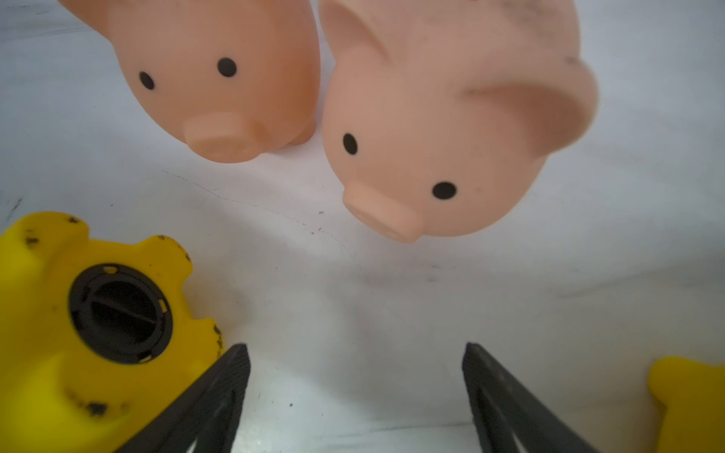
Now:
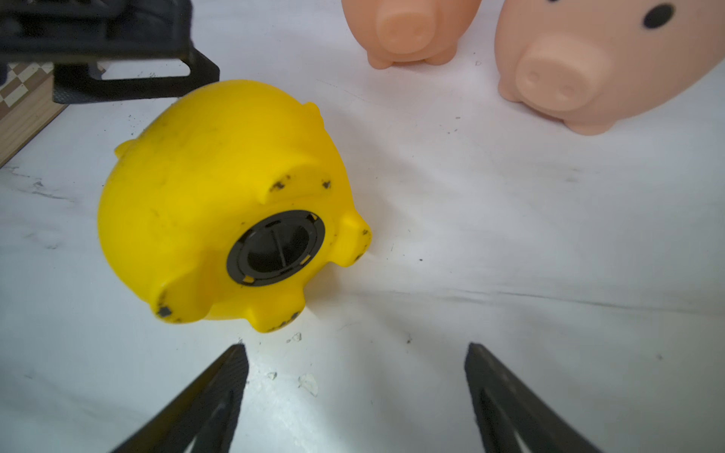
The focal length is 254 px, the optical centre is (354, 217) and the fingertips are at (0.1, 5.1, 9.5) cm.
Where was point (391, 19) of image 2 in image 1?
[200, 141]
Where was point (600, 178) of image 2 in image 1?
[457, 274]
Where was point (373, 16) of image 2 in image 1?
[181, 132]
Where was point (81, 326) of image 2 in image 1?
out of view
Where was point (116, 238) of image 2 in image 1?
out of view
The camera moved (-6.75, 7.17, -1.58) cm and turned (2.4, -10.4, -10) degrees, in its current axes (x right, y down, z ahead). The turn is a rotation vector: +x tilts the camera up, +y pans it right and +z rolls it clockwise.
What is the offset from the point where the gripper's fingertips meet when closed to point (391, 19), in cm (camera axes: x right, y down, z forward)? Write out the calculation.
Match in image 1: (200, 141)
Lens distortion: small
Without the rotation = (200, 141) rotated by (-2.4, 10.4, 10) degrees = (271, 139)
Disparity in x = 271 − 391 = -120 px
Pixels from centre = 271 − 354 = -83 px
Depth = (focal length × move right − pixels from centre × move ahead) / disparity = (254 × (-6.75) − (-83) × (-1.58)) / (-120) = (-1714.5 − 131.14) / (-120) = -1845.64 / (-120) = 15.4 cm
Right of the camera ≈ 2.2 cm
Down from the camera ≈ -11.3 cm
Offset = (right, down, depth) − fingertips = (2.2, -11.3, 15.4) − (0.1, 5.1, 9.5) = (2.1, -16.4, 5.9) cm
Would closing now pinch that exact spot? no
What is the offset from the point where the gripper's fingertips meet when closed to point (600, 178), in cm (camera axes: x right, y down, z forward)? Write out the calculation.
Match in image 1: (457, 274)
Lens distortion: small
Without the rotation = (457, 274) rotated by (-2.4, 10.4, 10) degrees = (503, 314)
Disparity in y = 314 − 178 = 136 px
Pixels from centre = 314 − 217 = 97 px
Depth = (focal length × move down − pixels from centre × move ahead) / disparity = (254 × 7.17 − 97 × (-1.58)) / 136 = (1821.18 − (-153.26)) / 136 = 1974.44 / 136 = 14.5 cm
Right of the camera ≈ 14.1 cm
Down from the camera ≈ -2.0 cm
Offset = (right, down, depth) − fingertips = (14.1, -2.0, 14.5) − (0.1, 5.1, 9.5) = (14.0, -7.1, 5.0) cm
Would closing now pinch that exact spot? no
